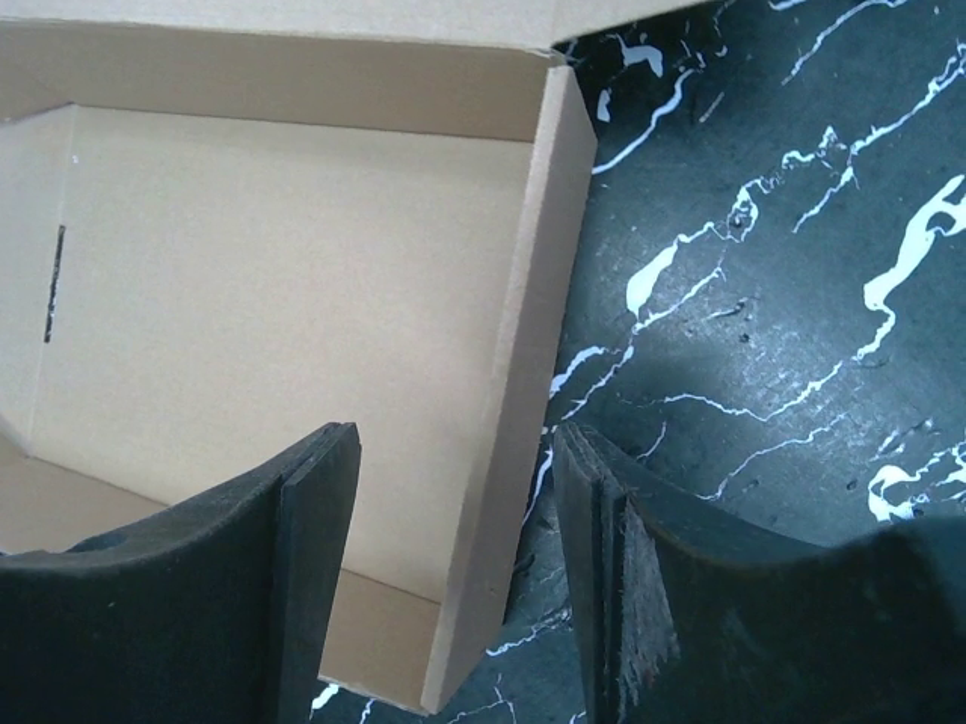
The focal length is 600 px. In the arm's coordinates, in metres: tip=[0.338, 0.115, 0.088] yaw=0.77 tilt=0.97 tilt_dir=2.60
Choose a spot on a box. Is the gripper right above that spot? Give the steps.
Box: pixel (290, 217)
Spot straight below the gripper: (468, 431)
Gap right in the image ~ -0.101 m
Gap up in the image ~ 0.084 m
Image right, in the arm's axes = (cos(yaw), sin(yaw)) = (cos(0.77), sin(0.77)) = (0.718, 0.696)
Image up, in the arm's axes = (-sin(yaw), cos(yaw)) = (-0.696, 0.718)
Move = gap right * image right + gap up * image up = -0.101 * (0.718, 0.696) + 0.084 * (-0.696, 0.718) = (-0.131, -0.010) m
New position = tip + move = (0.338, 0.115) + (-0.131, -0.010) = (0.207, 0.105) m
Distance to move = sqrt((-0.131)**2 + (-0.010)**2) = 0.131 m
Lined up (within 0.02 m)? 0.131 >= 0.02, so no
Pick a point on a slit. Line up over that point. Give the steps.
Slit: pixel (55, 278)
Spot straight below the gripper: (468, 431)
Gap right in the image ~ -0.243 m
Gap up in the image ~ 0.067 m
Image right, in the arm's axes = (cos(yaw), sin(yaw)) = (cos(0.77), sin(0.77)) = (0.718, 0.696)
Image up, in the arm's axes = (-sin(yaw), cos(yaw)) = (-0.696, 0.718)
Move = gap right * image right + gap up * image up = -0.243 * (0.718, 0.696) + 0.067 * (-0.696, 0.718) = (-0.221, -0.121) m
New position = tip + move = (0.338, 0.115) + (-0.221, -0.121) = (0.117, -0.006) m
Distance to move = sqrt((-0.221)**2 + (-0.121)**2) = 0.252 m
Lined up before moving (within 0.02 m)? 0.252 >= 0.02, so no
